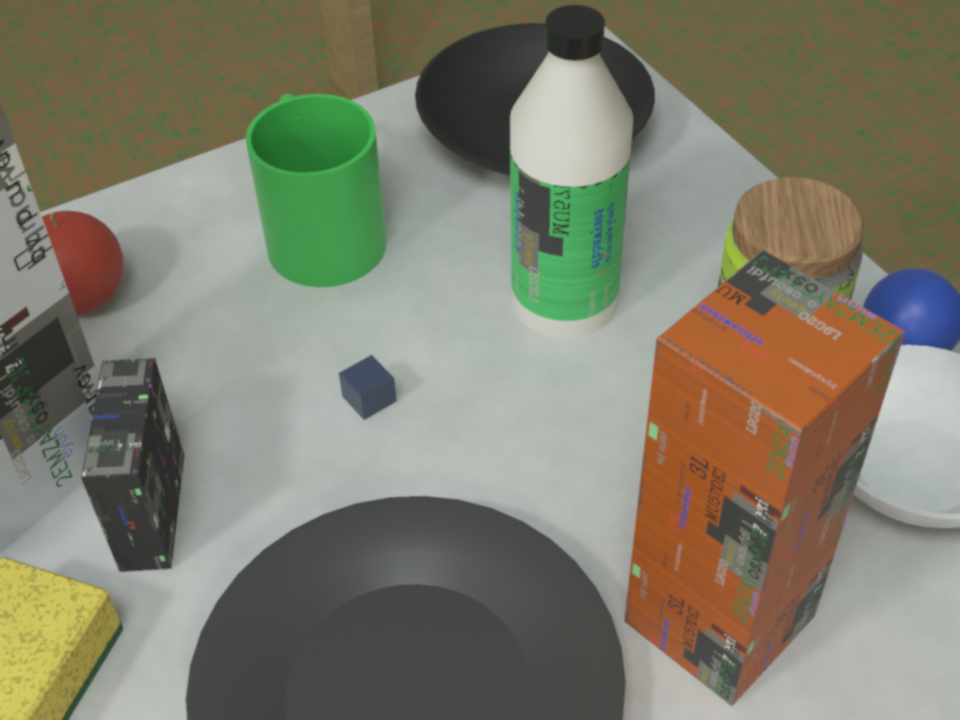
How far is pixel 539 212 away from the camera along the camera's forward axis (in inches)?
28.50

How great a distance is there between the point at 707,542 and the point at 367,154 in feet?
1.089

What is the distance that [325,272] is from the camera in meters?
0.816

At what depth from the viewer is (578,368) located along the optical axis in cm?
77.6

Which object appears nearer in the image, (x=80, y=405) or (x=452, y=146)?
(x=80, y=405)

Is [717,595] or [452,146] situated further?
[452,146]

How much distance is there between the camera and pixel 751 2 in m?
2.585

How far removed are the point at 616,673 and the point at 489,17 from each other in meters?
2.111

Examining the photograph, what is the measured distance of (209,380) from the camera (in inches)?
30.54

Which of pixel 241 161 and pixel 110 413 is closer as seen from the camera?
pixel 110 413

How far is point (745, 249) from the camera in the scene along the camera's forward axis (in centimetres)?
66.4

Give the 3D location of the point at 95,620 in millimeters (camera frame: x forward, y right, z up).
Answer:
(633, -184, -125)

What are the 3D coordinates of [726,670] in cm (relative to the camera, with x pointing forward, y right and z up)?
(61.3, 11.4, -14.4)

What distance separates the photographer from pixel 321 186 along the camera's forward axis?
2.511 feet

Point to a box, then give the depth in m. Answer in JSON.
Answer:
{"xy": [751, 467], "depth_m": 0.509}

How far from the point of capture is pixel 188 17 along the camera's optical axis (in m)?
2.592

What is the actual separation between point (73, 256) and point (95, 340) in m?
0.056

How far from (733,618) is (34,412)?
1.177 ft
